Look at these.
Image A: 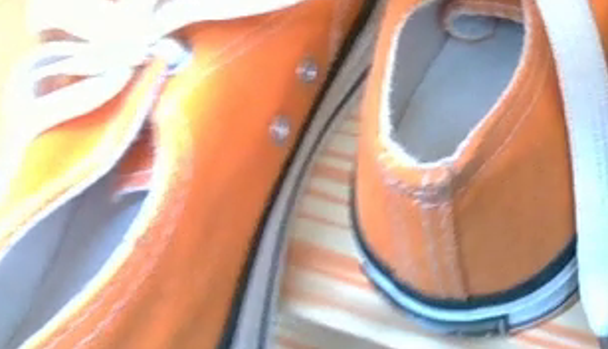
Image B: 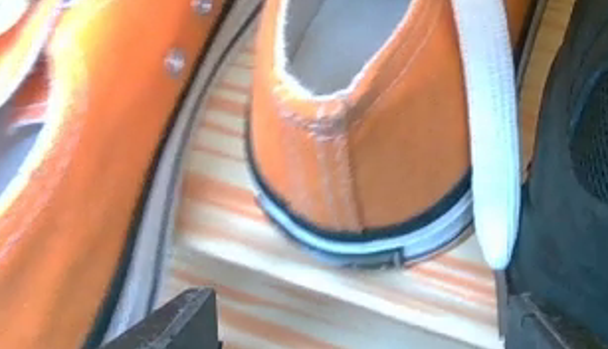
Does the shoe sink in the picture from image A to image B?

No

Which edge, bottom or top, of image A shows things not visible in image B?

Top

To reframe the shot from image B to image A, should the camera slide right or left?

Left

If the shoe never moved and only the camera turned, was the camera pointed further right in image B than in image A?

Yes

